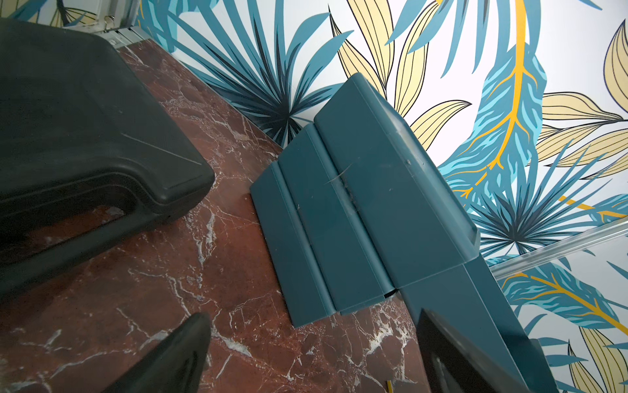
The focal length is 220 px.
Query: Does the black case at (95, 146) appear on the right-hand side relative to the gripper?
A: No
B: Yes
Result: A: No
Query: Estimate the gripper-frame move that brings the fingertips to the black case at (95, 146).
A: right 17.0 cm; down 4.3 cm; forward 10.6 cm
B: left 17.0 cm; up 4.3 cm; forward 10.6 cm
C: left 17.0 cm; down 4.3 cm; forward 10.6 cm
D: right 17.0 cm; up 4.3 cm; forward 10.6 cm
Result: B: left 17.0 cm; up 4.3 cm; forward 10.6 cm
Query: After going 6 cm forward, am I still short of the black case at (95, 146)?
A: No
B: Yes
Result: B: Yes
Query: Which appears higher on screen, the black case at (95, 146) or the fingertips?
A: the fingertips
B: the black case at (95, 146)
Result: B: the black case at (95, 146)
